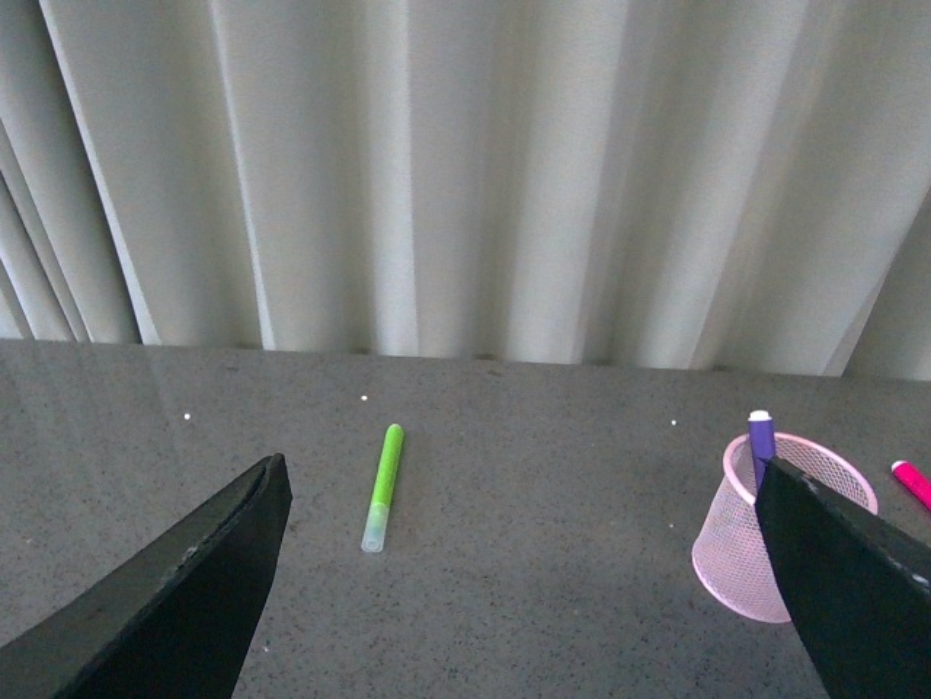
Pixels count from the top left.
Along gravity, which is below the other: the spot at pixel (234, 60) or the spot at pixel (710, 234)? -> spot at pixel (710, 234)
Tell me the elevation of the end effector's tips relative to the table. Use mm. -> 278
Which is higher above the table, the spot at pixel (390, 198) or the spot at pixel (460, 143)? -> spot at pixel (460, 143)
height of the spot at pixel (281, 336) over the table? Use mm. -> 18
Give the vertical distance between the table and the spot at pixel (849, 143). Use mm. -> 249
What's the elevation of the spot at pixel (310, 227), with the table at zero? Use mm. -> 141
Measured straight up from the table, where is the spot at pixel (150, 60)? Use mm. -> 291
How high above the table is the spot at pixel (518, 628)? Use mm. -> 0
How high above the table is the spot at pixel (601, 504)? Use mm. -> 0
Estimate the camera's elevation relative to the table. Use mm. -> 349
